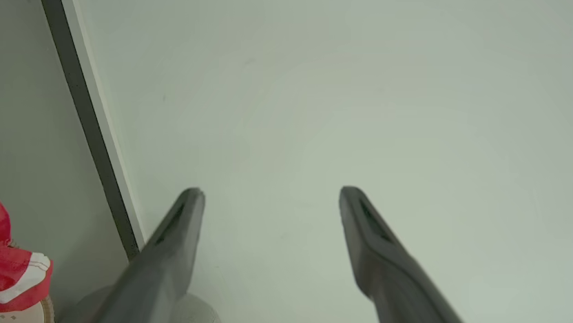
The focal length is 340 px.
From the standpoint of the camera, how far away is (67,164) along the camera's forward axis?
0.671 metres

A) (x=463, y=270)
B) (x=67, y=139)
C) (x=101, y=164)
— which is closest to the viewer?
(x=67, y=139)

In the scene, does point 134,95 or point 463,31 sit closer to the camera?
point 463,31

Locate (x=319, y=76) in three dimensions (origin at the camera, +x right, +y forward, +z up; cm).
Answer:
(6.0, 63.5, 15.7)

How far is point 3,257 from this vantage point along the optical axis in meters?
0.358

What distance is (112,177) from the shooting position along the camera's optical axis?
77.7 cm

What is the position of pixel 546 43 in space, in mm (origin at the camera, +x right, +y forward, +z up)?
(438, 584, 199)

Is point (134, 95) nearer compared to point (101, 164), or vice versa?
point (134, 95)

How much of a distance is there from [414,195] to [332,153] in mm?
212

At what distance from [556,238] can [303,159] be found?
619 mm

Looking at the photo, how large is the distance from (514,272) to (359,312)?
412mm

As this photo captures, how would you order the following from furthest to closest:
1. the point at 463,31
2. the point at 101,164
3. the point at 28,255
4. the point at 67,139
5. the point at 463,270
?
the point at 463,270
the point at 101,164
the point at 67,139
the point at 463,31
the point at 28,255

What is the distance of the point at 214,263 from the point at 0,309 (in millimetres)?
561

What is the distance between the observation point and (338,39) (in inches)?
23.58

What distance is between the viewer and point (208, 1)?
0.575 m

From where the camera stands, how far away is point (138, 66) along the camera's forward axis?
0.641 m

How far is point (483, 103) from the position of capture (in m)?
0.644

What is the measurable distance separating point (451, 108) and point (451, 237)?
335 millimetres

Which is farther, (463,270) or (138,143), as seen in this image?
(463,270)

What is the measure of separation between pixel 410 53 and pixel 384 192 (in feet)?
0.984

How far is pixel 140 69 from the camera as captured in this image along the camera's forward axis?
644 mm

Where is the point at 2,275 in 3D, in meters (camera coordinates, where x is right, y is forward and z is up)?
(-0.333, 0.359, -0.134)

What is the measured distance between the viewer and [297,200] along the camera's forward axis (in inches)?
30.97
